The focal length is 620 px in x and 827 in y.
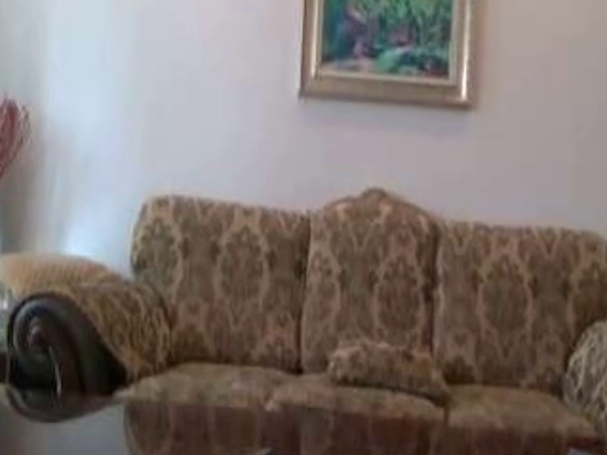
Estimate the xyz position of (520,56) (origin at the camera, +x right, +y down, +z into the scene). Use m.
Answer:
(1.019, -0.606, 2.819)

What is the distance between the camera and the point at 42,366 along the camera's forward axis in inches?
84.00

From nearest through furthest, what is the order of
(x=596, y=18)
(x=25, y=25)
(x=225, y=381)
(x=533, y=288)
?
1. (x=225, y=381)
2. (x=533, y=288)
3. (x=596, y=18)
4. (x=25, y=25)

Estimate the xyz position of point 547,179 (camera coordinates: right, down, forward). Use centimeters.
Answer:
(114.1, -17.1, 278.1)

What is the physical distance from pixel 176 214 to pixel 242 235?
293 mm

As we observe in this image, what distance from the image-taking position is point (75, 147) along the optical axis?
10.164 feet

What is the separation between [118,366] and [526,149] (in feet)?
6.172

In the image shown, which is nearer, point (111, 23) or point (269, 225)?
point (269, 225)

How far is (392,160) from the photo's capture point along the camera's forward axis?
2.893 meters

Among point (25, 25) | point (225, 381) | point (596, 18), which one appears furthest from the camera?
point (25, 25)

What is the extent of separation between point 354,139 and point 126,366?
4.290 feet

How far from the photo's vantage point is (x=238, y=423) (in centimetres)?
148.1

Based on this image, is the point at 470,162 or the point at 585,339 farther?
the point at 470,162

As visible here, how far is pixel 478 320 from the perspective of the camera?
2460mm

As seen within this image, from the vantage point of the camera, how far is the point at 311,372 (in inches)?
99.77

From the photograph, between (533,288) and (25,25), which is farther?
(25,25)

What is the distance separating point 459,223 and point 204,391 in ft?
3.965

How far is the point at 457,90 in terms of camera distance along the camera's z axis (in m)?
2.845

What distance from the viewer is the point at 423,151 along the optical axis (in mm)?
2873

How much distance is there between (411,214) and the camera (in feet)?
8.643

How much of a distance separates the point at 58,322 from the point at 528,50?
2.145 meters

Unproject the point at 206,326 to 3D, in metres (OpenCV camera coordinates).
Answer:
(-0.388, 0.306, 2.611)

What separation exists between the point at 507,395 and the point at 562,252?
0.554 m
